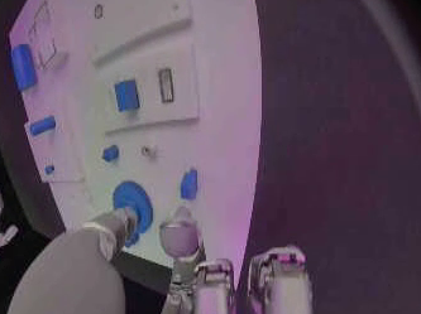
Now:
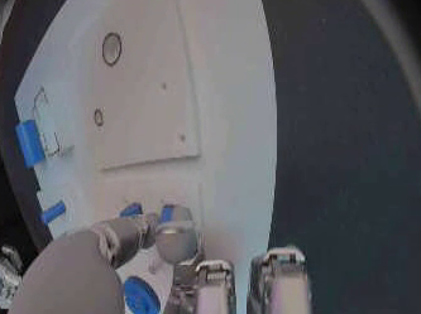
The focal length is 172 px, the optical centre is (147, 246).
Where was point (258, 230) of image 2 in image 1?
[254, 85]
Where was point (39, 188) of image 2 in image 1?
[27, 118]
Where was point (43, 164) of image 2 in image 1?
[34, 87]
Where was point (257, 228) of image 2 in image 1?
[252, 84]
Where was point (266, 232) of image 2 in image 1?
[262, 87]
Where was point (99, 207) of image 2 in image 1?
[90, 106]
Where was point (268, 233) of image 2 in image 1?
[264, 89]
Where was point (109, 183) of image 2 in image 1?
[103, 74]
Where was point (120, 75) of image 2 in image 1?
out of view
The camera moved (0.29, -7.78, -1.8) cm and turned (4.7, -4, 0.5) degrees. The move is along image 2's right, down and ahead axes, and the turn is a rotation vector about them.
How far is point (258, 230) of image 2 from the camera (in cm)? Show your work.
Same point in image 1: (254, 85)
Lens distortion: too large to triangulate
Estimated depth ≈ 10.8 cm
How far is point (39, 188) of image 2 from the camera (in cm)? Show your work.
Same point in image 1: (27, 118)
Lens distortion: too large to triangulate
Estimated depth ≈ 28.4 cm
